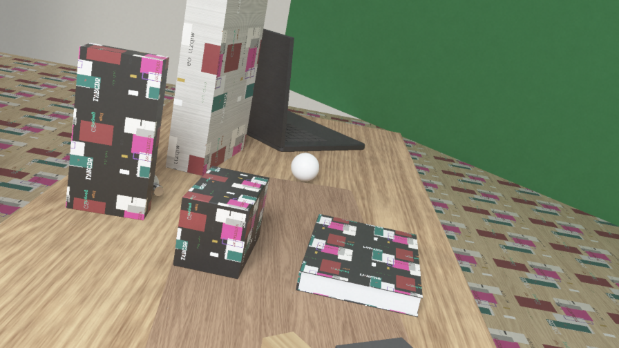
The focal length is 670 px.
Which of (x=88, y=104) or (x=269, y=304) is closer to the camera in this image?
(x=269, y=304)

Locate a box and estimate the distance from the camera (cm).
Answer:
[115, 130], 73.0 cm

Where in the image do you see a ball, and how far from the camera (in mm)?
(305, 167), 995 mm

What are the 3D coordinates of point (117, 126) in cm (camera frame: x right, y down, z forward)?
(-20.8, -5.1, 72.8)

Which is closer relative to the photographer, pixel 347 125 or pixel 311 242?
pixel 311 242

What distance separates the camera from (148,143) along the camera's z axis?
73.4cm

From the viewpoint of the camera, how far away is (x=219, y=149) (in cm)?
100.2

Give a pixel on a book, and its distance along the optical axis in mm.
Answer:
(363,265), 695 mm

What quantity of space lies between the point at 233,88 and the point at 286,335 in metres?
0.55

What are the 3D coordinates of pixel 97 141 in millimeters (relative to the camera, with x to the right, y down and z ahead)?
(-231, -35, 733)

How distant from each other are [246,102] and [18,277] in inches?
22.14

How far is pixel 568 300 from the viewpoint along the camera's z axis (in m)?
2.58

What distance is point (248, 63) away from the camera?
1.04 meters

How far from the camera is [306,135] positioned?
1263mm

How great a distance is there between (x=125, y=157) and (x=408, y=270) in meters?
0.33

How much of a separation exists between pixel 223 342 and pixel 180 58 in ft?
1.60

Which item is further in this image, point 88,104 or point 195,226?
point 88,104

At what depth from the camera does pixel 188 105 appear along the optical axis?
932mm

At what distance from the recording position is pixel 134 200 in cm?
75.2

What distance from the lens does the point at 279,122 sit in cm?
115.1
